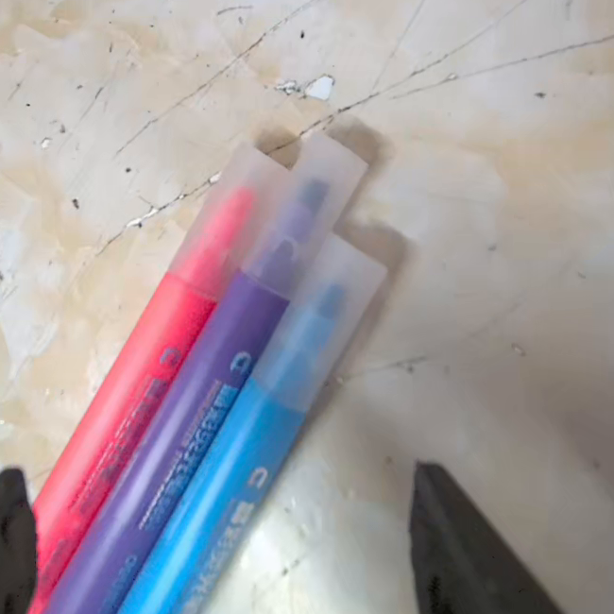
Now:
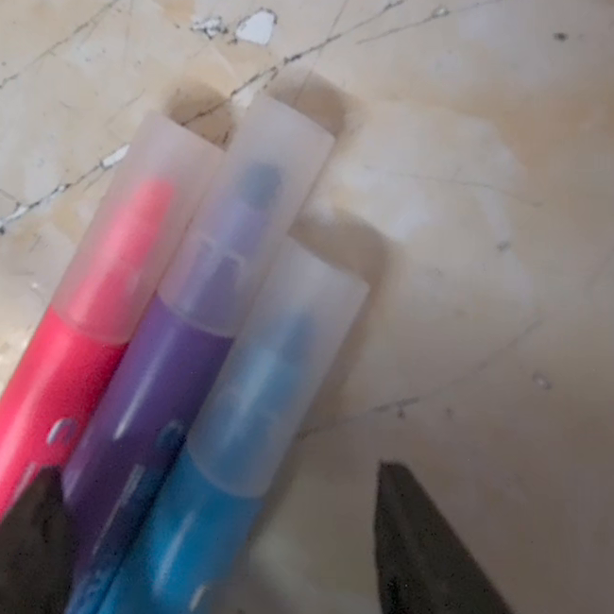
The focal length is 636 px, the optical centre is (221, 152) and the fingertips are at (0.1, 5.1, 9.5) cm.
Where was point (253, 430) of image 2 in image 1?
[299, 363]
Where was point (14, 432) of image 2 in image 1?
[138, 357]
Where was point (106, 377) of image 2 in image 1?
[201, 323]
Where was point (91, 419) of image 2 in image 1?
[189, 351]
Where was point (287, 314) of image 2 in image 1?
[325, 283]
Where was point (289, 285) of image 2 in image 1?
[328, 263]
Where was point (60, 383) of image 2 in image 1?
[171, 324]
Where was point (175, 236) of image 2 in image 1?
[253, 228]
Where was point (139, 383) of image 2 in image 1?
[223, 326]
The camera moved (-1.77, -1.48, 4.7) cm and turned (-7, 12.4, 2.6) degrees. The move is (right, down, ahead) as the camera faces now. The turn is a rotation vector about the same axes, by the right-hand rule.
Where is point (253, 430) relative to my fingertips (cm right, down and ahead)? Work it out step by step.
In image 1: (299, 363)
Lens distortion: small
Corrected for the turn = (299, 363) rotated by (7, -12.4, -2.6) degrees = (168, 278)
Parallax in y = 278 - 430 = -152 px
Pixels from centre = 278 - 152 = 126 px
Depth = (focal length × move down - pixels from centre × move ahead) / parallax = (636 × (-1.48) - 126 × 4.7) / (-152) = (-941.28 - 592.2) / (-152) = -1533.48 / (-152) = 10.1 cm
Right of the camera ≈ 0.5 cm
Down from the camera ≈ 4.1 cm
Offset = (right, down, depth) - fingertips = (0.5, 4.1, 10.1) - (0.1, 5.1, 9.5) = (0.4, -1.0, 0.6) cm
Between the fingers? maybe
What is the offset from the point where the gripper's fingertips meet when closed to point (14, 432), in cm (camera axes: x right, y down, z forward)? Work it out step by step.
In image 1: (138, 357)
Lens distortion: small
Corrected for the turn = (138, 357) rotated by (7, -12.4, -2.6) degrees = (5, 289)
Parallax in y = 289 - 432 = -143 px
Pixels from centre = 289 - 152 = 137 px
Depth = (focal length × move down - pixels from centre × move ahead) / parallax = (636 × (-1.48) - 137 × 4.7) / (-143) = (-941.28 - 643.9) / (-143) = -1585.18 / (-143) = 11.1 cm
Right of the camera ≈ -3.6 cm
Down from the camera ≈ 4.5 cm
Offset = (right, down, depth) - fingertips = (-3.6, 4.5, 11.1) - (0.1, 5.1, 9.5) = (-3.7, -0.6, 1.6) cm
Between the fingers? no
